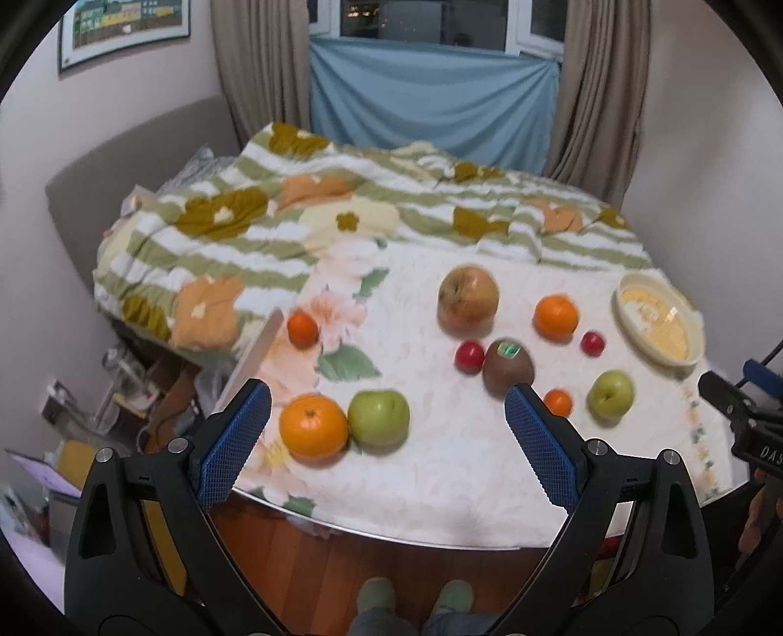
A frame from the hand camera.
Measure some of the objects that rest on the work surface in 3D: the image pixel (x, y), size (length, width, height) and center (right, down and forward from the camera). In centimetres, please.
1. large orange fruit: [312, 426]; [5.3, 5.0, 4.6]; [-6.2, 9.8, 23.6] cm
2. green apple: [380, 419]; [4.7, 3.8, 4.6]; [-1.0, 9.1, 24.5] cm
3. green apple: [611, 395]; [5.0, 4.2, 4.7]; [23.1, 9.0, 25.3] cm
4. pomegranate: [468, 296]; [6.1, 4.7, 6.6]; [8.2, -1.1, 32.6] cm

